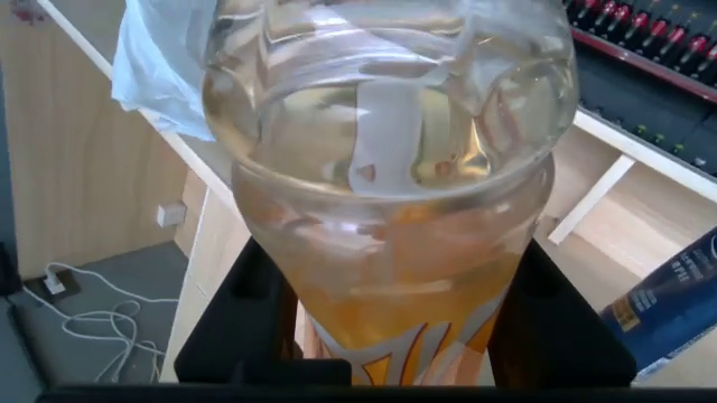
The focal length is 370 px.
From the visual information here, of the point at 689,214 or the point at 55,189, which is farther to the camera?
the point at 55,189

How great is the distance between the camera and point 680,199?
1.660 feet

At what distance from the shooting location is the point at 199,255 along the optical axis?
0.408 meters

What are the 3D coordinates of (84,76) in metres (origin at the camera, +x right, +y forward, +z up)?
(-0.686, 0.916, 0.314)

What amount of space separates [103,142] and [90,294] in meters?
0.508

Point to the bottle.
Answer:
(385,190)

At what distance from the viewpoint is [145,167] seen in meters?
1.175

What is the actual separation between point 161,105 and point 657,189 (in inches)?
24.96

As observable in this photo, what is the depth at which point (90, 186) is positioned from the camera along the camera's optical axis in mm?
1095

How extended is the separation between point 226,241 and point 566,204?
484 mm

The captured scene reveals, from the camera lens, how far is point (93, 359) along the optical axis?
103.3 centimetres

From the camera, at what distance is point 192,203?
1.319 m

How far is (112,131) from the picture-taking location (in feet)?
3.409

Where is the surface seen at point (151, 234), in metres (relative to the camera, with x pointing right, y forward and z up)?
(-0.763, 1.356, -0.124)

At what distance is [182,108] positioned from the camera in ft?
1.067

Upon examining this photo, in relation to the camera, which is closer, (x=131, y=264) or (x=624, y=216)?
(x=624, y=216)

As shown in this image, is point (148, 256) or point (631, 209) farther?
point (148, 256)

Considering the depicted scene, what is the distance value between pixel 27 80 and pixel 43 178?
281 millimetres
